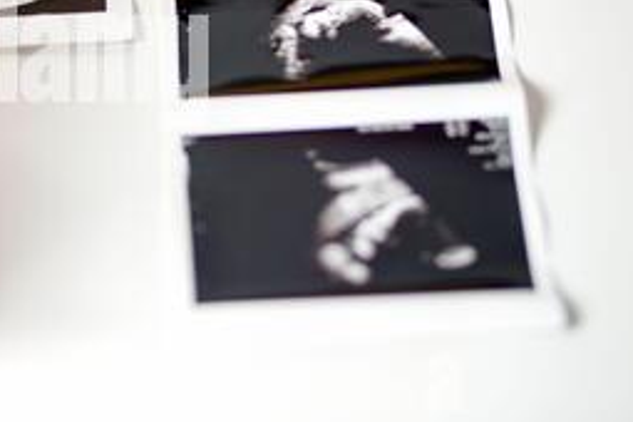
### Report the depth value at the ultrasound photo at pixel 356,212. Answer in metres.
0.493m.

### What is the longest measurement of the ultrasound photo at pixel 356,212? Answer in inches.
3.3in.

